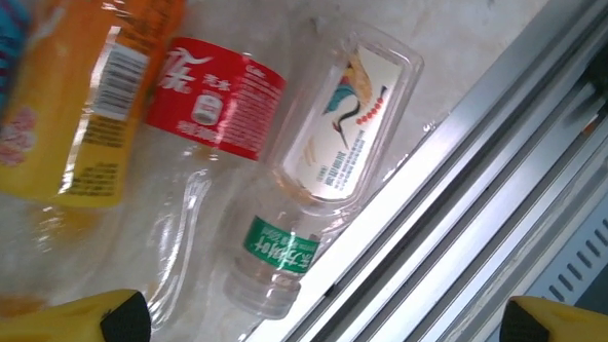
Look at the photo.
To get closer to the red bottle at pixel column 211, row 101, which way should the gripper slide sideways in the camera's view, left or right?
Left.
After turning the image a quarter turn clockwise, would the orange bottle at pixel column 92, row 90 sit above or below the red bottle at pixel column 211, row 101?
Above.
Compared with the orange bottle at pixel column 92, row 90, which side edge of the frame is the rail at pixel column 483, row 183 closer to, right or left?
Right.
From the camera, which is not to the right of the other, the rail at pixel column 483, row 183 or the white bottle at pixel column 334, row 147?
The white bottle.
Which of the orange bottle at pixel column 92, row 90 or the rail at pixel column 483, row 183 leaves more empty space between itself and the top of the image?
The rail.
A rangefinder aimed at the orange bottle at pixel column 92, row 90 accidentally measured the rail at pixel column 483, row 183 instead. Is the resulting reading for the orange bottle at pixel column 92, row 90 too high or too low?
Too high.
